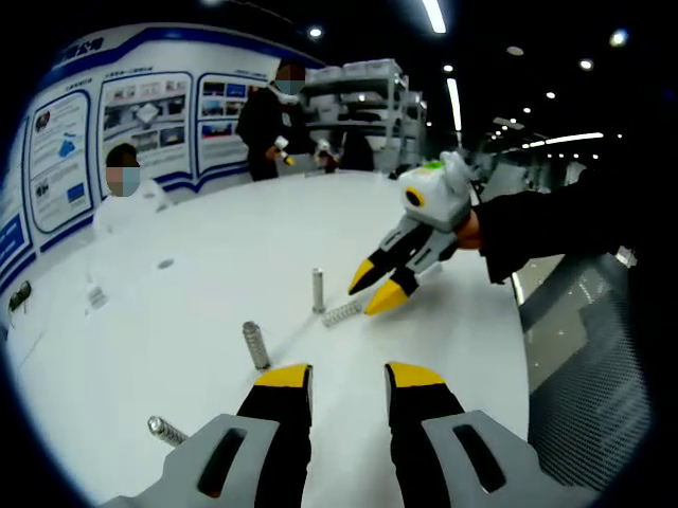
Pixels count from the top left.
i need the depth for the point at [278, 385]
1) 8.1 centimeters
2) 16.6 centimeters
1) 8.1 centimeters

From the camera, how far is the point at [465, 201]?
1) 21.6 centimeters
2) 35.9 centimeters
1) 21.6 centimeters

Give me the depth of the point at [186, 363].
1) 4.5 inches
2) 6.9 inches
2) 6.9 inches

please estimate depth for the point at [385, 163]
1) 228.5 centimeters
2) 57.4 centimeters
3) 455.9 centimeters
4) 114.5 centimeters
1) 228.5 centimeters

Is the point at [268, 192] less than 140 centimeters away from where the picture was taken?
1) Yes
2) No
1) Yes

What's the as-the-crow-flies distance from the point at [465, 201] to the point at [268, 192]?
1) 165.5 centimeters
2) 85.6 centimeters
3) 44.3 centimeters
2) 85.6 centimeters

